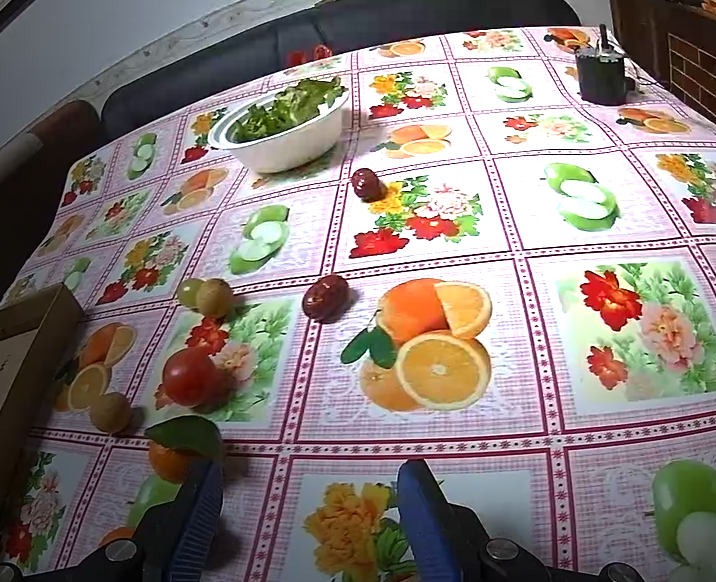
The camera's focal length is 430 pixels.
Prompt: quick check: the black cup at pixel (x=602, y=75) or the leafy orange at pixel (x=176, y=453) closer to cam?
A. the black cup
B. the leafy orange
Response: B

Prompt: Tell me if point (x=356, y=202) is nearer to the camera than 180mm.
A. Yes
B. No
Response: B

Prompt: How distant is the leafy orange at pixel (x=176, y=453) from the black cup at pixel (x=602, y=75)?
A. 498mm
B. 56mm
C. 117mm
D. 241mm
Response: A

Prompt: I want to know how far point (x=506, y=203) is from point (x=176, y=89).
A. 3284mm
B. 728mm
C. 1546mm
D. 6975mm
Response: C

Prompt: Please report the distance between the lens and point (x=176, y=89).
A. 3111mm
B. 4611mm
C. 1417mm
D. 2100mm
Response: C

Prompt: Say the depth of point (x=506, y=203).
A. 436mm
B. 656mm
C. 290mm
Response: C

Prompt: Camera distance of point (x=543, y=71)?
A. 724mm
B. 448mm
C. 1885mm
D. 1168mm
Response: B

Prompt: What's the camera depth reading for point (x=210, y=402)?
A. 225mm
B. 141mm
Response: A

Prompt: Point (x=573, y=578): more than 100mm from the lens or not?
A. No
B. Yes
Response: A

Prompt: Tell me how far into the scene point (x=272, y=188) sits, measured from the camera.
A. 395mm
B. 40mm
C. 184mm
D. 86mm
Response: A

